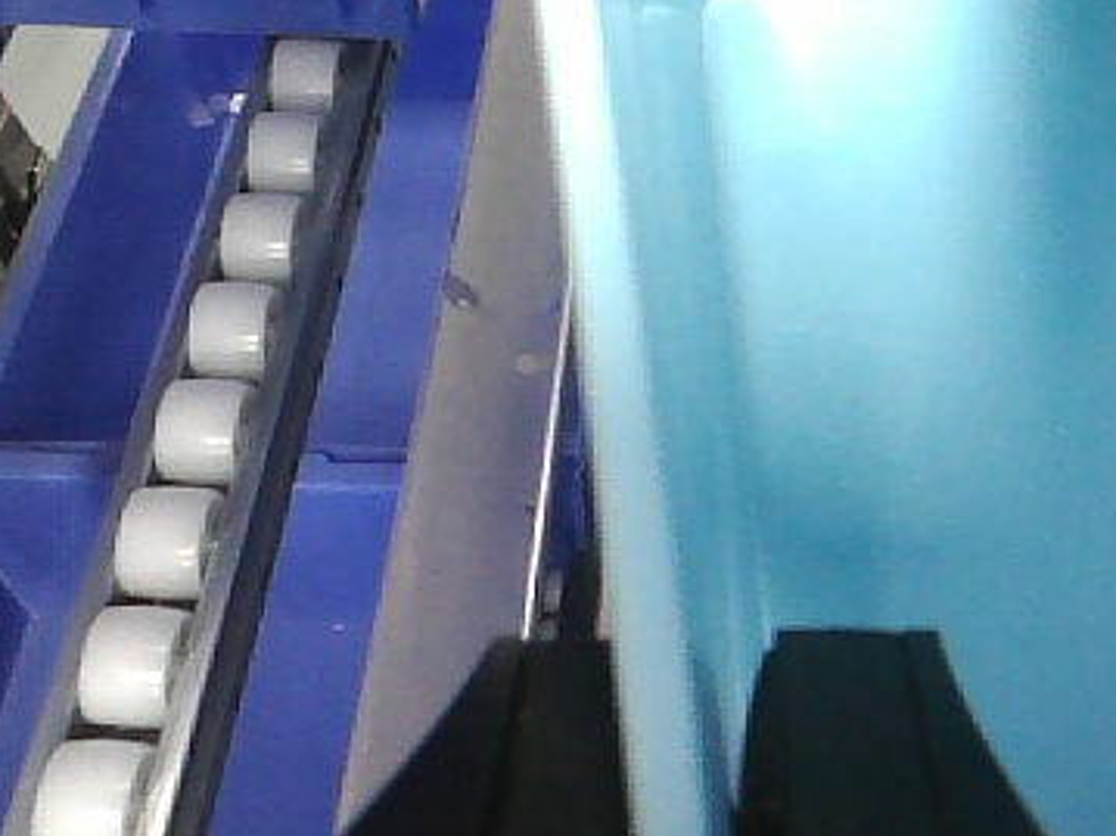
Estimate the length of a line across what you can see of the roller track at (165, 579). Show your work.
Physical size: about 4.3 cm
Edges: (102, 559), (256, 609)
Size in pixels = sqrt((256 - 102)^2 + (609 - 559)^2) = 162 px
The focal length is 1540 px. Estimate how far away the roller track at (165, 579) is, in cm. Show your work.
Distance = focal length * physical size / size in pixels = 1540 * 4.3 / 162 = 40.9 cm
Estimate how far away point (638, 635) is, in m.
0.097
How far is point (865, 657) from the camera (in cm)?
10.6
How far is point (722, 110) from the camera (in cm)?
21.2
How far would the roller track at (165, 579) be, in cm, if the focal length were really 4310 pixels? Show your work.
Distance = focal length * physical size / size in pixels = 4310 * 4.3 / 162 = 114.4 cm
